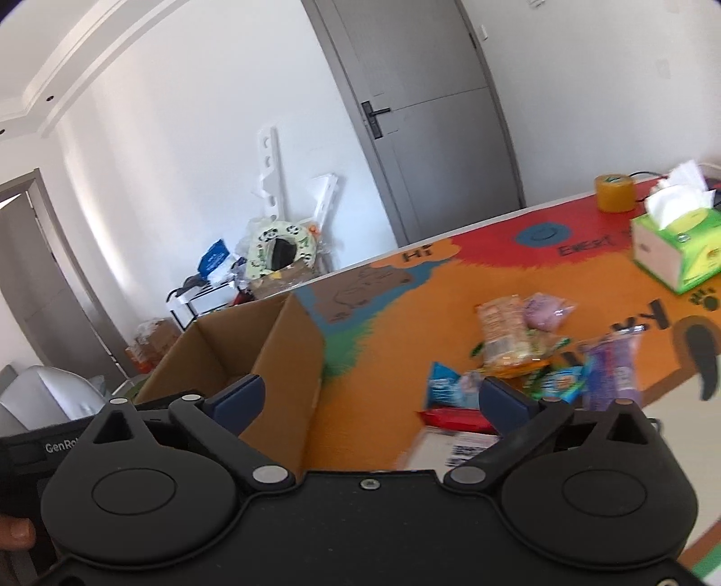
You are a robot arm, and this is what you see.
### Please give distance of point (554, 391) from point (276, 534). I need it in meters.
About 0.226 m.

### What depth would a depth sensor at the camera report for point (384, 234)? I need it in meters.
About 2.018 m.

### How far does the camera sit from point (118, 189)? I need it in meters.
About 1.817 m.

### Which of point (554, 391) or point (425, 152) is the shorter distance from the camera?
Point (554, 391).

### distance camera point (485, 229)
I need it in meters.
About 0.566 m.

